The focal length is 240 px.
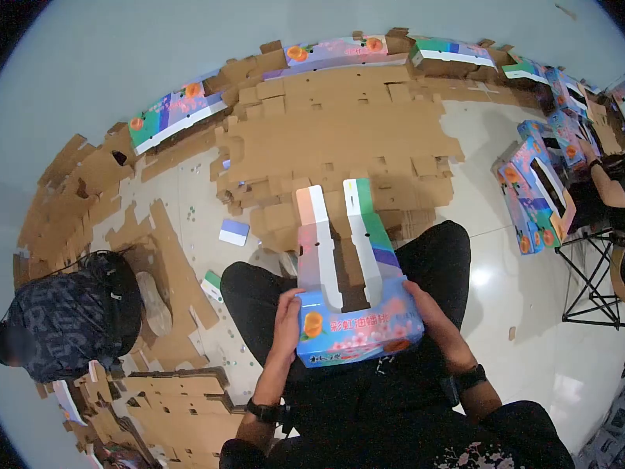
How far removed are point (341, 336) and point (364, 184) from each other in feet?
1.528

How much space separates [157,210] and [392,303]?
1013 mm

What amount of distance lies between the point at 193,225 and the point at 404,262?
0.785 meters

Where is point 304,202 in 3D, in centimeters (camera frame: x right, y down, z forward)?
(-2.5, -9.8, 72.2)

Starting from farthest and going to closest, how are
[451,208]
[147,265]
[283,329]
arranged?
[147,265]
[451,208]
[283,329]

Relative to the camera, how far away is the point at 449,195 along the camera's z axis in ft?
2.542

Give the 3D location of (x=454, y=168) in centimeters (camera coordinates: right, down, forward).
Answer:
(55.4, -26.9, 80.5)

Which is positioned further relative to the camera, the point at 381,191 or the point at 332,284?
the point at 381,191

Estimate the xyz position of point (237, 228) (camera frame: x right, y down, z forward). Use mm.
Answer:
(-281, -26, 868)

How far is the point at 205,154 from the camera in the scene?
93.5 centimetres

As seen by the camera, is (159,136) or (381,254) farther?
(159,136)

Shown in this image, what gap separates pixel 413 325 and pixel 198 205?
2.882 ft

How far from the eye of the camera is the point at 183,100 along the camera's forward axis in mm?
751

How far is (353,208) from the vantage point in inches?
27.57

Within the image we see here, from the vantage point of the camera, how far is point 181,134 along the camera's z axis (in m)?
0.972

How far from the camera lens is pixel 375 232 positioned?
641 millimetres

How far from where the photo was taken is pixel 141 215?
0.920 metres

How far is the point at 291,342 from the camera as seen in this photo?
415mm

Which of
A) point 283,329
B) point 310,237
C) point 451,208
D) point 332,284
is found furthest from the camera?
point 451,208

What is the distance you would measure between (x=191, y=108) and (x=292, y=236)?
661mm

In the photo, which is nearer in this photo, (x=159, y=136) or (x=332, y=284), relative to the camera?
(x=332, y=284)

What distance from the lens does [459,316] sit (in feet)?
1.617

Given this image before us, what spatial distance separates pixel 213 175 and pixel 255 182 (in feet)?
0.857
